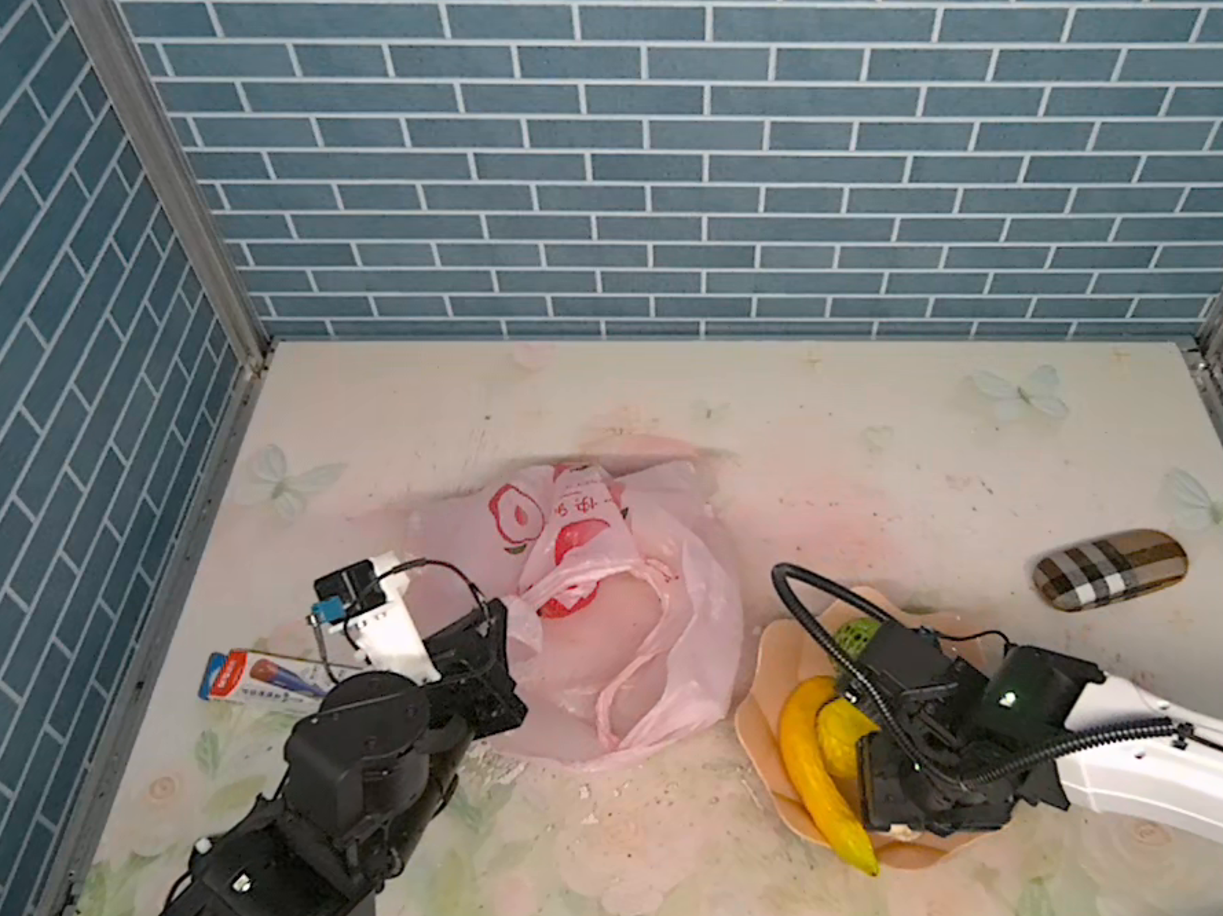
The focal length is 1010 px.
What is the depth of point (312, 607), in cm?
61.5
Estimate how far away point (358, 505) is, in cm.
108.5
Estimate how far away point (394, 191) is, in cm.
110.0
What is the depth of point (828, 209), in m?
1.12
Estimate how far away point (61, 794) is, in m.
0.90
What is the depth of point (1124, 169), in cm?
108.8
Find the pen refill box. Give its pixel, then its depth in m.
(223, 673), 0.941 m
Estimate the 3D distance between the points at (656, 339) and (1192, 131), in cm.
64.0
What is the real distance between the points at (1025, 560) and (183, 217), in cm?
97.3
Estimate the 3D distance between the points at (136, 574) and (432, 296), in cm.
44.0
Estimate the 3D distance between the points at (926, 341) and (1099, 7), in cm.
43.0
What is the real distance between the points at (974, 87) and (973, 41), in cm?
5.1
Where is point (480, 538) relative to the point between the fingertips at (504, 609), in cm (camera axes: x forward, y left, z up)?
17.6, 5.5, 3.4
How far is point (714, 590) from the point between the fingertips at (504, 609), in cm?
20.3
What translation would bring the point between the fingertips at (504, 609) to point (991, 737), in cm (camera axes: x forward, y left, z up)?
-16.7, -30.9, -4.3
